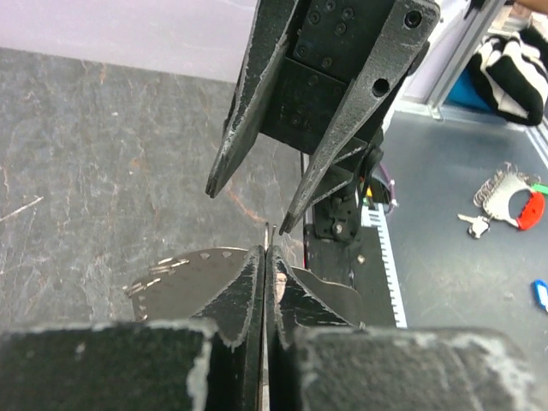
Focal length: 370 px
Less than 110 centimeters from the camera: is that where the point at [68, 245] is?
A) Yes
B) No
A
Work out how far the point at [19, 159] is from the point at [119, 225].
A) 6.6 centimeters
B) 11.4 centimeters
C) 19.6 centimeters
C
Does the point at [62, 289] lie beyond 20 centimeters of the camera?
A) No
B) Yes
B
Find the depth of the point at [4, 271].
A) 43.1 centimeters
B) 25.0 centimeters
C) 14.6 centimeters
A
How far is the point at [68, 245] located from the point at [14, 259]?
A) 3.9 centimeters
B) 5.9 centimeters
B
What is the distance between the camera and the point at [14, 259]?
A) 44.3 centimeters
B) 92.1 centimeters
A
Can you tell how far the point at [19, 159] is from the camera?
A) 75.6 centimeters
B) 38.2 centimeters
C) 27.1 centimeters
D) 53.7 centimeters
D
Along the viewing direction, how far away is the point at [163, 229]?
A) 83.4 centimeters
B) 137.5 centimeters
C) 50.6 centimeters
C
